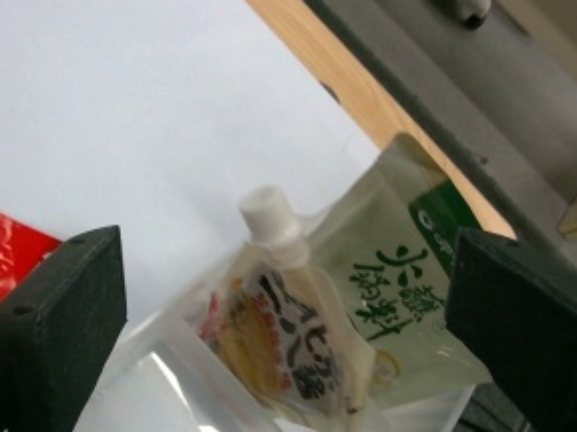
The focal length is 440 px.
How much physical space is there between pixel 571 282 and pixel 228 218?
26.6 centimetres

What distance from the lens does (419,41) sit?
156.7cm

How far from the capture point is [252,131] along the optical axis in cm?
36.6

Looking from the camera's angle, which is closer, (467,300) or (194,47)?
(467,300)

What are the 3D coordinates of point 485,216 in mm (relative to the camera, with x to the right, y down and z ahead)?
(201, 0, 467)

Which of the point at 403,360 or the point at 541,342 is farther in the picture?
the point at 403,360

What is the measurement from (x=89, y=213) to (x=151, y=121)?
9.1cm

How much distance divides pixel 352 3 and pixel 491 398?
50.23 inches

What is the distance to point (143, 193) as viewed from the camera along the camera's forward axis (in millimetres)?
306

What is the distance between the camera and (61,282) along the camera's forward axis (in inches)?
2.69

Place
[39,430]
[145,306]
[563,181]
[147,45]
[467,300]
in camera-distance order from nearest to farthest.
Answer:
[39,430], [467,300], [145,306], [147,45], [563,181]

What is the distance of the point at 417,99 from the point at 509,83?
18.62 inches

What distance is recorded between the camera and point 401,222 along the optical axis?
23.7 cm

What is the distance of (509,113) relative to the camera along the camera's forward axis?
160.0 cm

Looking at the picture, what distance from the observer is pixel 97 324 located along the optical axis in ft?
0.262

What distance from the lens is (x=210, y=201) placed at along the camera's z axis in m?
0.325

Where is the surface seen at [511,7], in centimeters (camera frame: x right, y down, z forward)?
(59.2, -55.9, 122.7)

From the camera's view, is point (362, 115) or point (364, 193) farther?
point (362, 115)

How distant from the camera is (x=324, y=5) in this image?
1457 mm

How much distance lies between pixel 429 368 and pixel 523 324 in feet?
0.611

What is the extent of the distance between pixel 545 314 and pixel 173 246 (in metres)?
0.257

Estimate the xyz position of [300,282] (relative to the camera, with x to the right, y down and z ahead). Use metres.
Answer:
(0.005, 0.028, 0.185)

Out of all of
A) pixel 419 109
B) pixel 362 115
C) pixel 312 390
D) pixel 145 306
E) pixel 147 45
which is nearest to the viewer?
pixel 312 390
